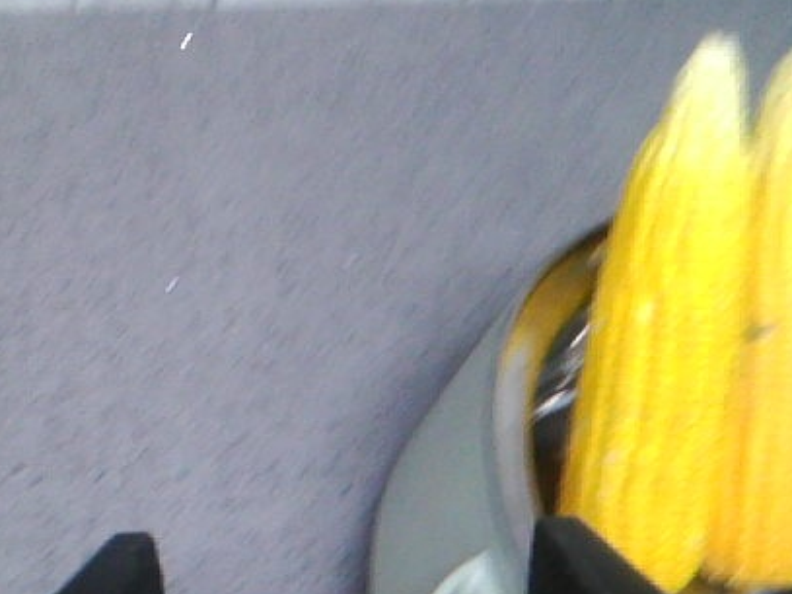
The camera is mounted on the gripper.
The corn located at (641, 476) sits 31 centimeters from the camera.
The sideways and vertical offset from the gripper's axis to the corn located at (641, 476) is 10 centimeters right and 8 centimeters down.
